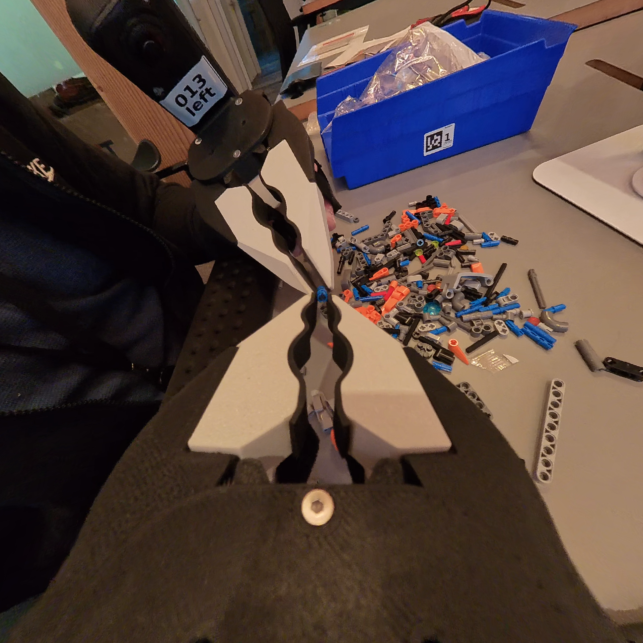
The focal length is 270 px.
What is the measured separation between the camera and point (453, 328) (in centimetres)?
23.7

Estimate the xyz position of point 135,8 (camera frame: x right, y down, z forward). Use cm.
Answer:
(-8.6, -14.6, 12.6)

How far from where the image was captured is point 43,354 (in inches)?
8.56

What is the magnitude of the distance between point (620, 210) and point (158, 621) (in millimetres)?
412

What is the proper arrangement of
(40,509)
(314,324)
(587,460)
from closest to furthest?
(314,324) < (587,460) < (40,509)

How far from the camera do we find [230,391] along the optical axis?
0.253 feet

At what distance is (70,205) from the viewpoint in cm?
24.8

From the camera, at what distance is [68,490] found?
21.2 centimetres

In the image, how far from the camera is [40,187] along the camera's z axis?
8.94 inches

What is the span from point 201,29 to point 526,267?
5027 mm

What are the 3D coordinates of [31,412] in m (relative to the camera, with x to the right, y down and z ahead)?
(-0.202, 0.064, 0.188)

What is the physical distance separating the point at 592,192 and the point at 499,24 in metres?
0.32

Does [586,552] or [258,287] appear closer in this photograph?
[586,552]

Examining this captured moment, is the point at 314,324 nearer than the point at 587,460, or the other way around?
the point at 314,324

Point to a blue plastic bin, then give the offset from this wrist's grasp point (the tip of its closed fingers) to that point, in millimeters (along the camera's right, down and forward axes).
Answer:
[400,146], offset (110, -228, 223)

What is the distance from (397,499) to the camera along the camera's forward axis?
51 mm

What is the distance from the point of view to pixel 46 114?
282 mm

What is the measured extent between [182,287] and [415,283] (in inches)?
11.52
